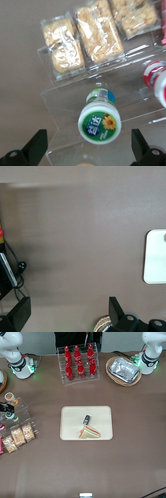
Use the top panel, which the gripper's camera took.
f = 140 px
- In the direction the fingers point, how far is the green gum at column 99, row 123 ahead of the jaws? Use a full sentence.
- The gripper's remaining advance to be level with the green gum at column 99, row 123 is 2.5 cm.
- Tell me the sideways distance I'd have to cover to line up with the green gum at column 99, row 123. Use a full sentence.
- The off-center distance of the green gum at column 99, row 123 from the gripper centerline is 0.9 cm to the right.
